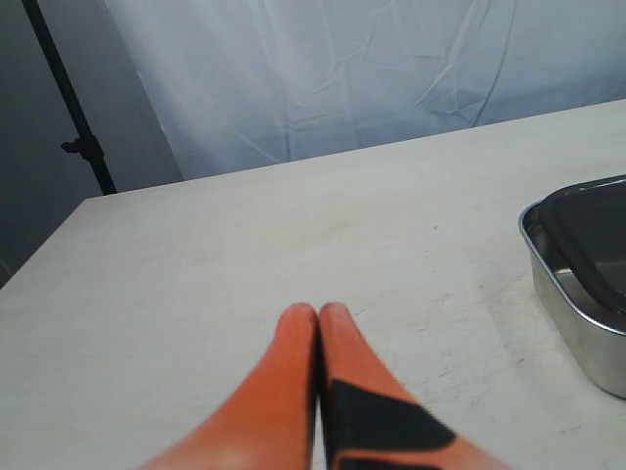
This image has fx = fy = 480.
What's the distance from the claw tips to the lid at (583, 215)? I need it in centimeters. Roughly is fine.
Approx. 33 centimeters

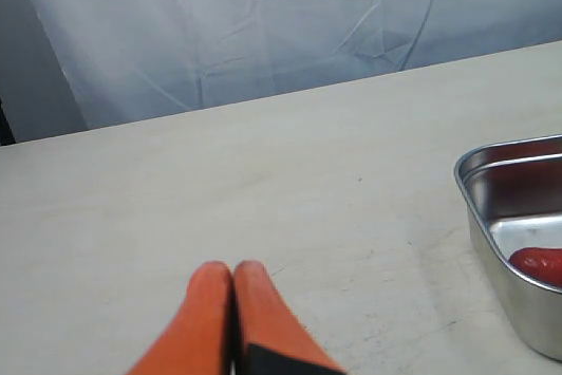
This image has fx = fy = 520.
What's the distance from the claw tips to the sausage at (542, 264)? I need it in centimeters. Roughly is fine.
Approx. 29 centimeters

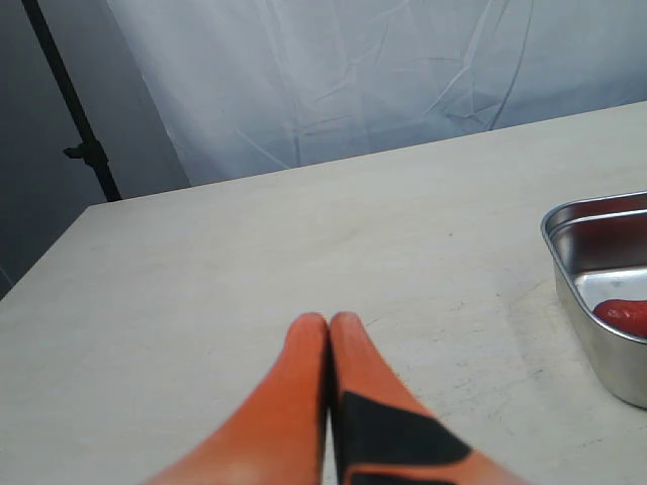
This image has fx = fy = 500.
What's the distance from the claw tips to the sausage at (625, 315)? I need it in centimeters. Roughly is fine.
Approx. 29 centimeters

